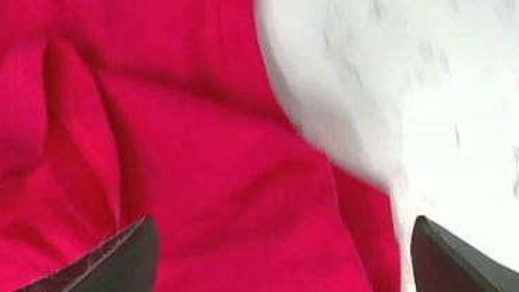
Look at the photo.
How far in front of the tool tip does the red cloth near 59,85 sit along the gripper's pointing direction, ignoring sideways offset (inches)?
4.9 inches
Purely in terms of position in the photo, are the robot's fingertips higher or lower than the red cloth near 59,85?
lower
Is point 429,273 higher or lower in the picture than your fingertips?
lower
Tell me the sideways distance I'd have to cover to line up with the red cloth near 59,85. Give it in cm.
11.3 centimeters to the left
